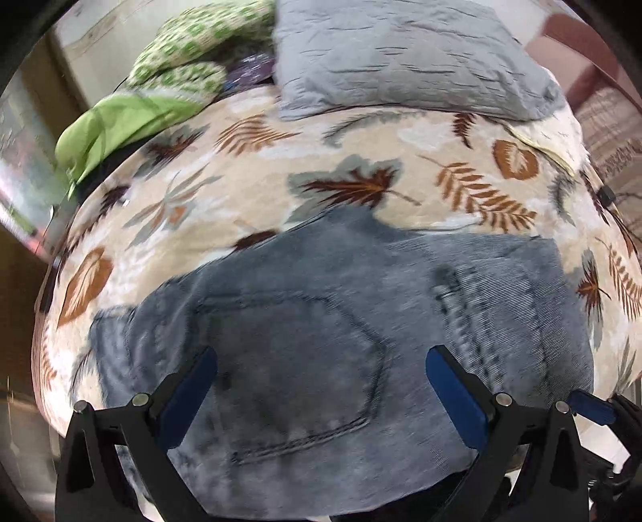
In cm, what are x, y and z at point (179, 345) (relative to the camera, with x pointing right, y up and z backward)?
(-9.9, -4.9, -14.8)

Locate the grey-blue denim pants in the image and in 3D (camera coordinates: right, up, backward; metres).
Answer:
[321,341], at (0.001, -0.045, -0.166)

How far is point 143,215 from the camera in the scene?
300 millimetres

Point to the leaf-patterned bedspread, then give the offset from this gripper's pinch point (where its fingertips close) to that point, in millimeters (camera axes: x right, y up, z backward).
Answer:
(261,172), offset (-79, 174, -173)

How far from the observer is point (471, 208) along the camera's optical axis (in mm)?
254

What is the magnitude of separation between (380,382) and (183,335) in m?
0.141

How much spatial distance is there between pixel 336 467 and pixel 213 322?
5.10 inches

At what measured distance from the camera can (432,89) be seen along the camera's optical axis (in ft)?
1.041

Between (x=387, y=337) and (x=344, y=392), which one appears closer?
(x=344, y=392)

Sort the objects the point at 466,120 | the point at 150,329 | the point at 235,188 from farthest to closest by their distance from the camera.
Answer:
the point at 466,120 → the point at 235,188 → the point at 150,329

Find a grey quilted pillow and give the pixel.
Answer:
(401, 60)

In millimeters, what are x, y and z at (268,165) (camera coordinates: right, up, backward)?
(-72, 153, -311)

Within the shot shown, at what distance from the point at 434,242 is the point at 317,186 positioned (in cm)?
15.2

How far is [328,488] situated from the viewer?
0.392ft

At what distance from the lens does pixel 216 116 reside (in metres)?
0.406

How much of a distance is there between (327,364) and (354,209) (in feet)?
0.434

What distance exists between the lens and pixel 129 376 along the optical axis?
14.6 centimetres

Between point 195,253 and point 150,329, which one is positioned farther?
point 195,253

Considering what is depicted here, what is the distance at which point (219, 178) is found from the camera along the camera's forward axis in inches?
12.05

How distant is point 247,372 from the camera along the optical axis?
0.470 feet
